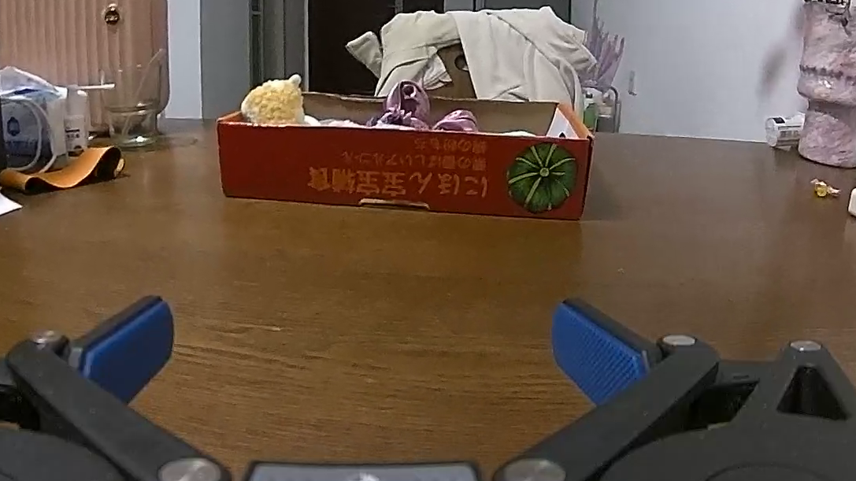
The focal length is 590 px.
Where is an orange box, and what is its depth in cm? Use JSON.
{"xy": [439, 170], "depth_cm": 48.0}
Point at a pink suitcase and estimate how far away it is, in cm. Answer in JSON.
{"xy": [72, 24], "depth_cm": 75.6}
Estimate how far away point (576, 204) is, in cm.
46.3
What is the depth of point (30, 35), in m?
0.752
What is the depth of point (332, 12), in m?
4.975
